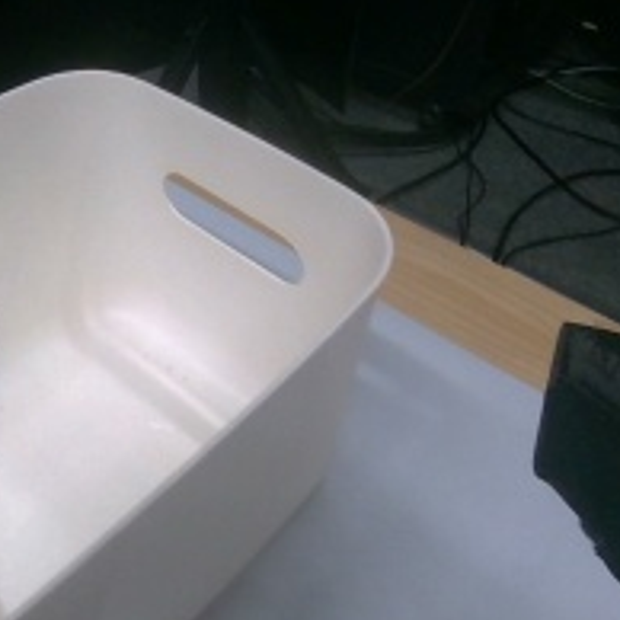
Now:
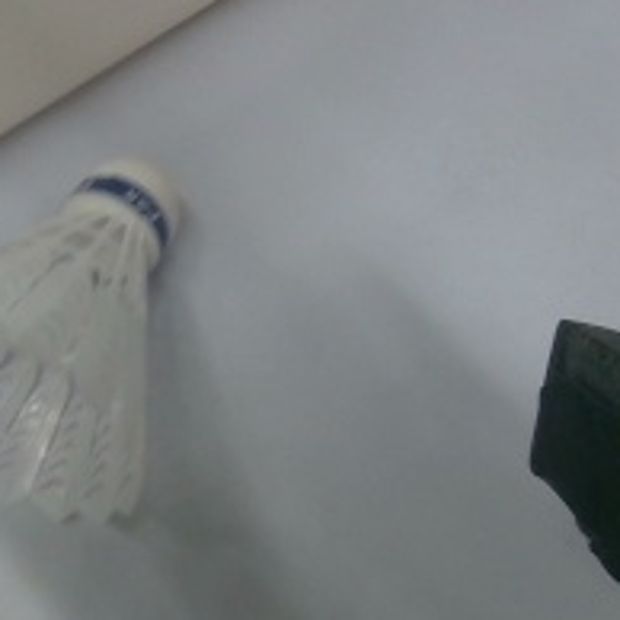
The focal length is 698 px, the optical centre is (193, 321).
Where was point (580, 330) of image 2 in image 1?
on the gripper
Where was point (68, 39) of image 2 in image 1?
out of view
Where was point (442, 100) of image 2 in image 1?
out of view
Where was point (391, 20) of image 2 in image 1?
[346, 578]
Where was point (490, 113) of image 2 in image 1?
out of view
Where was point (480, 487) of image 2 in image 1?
out of view
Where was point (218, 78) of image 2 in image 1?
out of view
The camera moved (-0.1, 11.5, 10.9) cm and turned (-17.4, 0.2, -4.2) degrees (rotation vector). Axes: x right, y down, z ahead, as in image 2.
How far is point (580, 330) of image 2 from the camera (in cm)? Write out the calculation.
In image 1: it moves with the camera, so can't triangulate
Estimated depth ≈ 8.6 cm
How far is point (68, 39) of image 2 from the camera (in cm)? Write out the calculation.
In image 1: out of view, so can't triangulate
Estimated depth ≈ 17.3 cm
